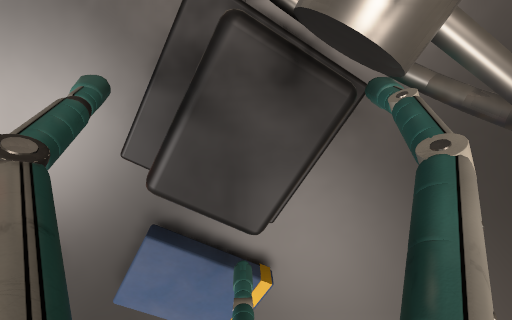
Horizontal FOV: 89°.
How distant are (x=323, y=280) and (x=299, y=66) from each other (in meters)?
0.241

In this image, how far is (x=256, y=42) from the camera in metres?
0.119

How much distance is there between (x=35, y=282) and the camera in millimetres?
49

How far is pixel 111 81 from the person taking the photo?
0.615 feet

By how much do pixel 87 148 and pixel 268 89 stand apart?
16.3cm

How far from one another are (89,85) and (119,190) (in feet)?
0.383

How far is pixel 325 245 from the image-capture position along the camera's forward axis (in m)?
0.261

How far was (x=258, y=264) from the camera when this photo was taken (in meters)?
0.267

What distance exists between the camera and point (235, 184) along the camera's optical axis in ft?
0.485

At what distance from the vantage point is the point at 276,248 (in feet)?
0.851

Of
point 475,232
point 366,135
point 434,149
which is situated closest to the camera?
point 475,232

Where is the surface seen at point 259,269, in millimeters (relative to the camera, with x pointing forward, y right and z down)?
(259, 3, 109)

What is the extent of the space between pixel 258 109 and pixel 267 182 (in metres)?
0.042

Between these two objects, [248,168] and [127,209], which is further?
[127,209]

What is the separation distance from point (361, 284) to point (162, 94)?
279 mm

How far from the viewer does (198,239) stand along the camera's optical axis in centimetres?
25.0

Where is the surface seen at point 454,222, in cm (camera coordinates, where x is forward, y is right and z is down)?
(5.9, 4.5, 1.4)

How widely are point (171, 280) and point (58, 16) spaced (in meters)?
0.224

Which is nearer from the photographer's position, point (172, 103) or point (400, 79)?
point (400, 79)

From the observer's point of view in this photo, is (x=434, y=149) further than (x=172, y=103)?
No

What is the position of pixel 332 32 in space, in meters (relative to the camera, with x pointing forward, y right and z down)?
(0.071, 0.021, -0.035)

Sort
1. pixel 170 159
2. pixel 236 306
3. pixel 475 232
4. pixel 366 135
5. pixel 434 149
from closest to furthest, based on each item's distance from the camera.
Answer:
pixel 475 232 < pixel 434 149 < pixel 170 159 < pixel 236 306 < pixel 366 135

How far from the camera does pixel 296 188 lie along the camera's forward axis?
219 millimetres
